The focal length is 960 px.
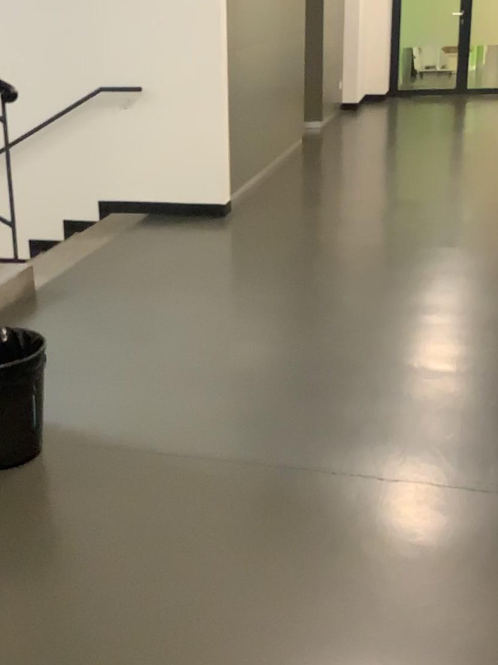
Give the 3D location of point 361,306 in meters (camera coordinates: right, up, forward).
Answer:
(0.55, 0.13, 4.73)

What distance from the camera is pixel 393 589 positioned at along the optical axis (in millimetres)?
2550

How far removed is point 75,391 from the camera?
150 inches

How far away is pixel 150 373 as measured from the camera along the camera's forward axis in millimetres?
3987

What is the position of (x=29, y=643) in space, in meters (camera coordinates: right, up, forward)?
(-0.54, -0.76, 2.33)

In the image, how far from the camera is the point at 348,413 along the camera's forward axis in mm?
3595

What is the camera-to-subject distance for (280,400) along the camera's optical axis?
3722 mm

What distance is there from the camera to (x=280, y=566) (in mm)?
2657

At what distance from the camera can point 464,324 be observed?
4466 mm

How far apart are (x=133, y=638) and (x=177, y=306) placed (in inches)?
102

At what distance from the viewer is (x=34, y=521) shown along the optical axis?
288cm

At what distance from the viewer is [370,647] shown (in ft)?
7.62

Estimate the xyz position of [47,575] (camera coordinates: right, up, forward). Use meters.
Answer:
(-0.55, -0.67, 2.61)
